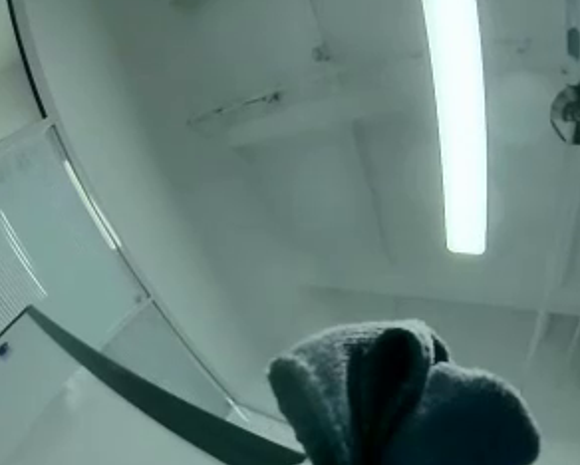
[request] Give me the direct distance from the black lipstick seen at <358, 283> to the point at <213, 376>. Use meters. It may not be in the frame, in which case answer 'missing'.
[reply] missing
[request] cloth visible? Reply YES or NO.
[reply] YES
